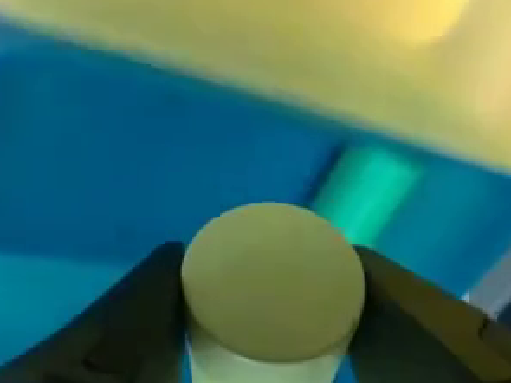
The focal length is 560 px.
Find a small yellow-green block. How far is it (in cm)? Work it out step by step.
Position in the image: (271, 311)
Endpoints: (189, 339), (357, 322)
Size in the image = √((357 - 189)² + (339 - 322)²) = 169 px
Real size ≈ 2.7 cm
Depth = focal length · real size / size in the image = 560 · 2.7 / 169 = 8.9 cm
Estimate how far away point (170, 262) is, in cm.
9.4
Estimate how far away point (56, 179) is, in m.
0.207
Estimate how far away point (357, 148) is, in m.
0.220
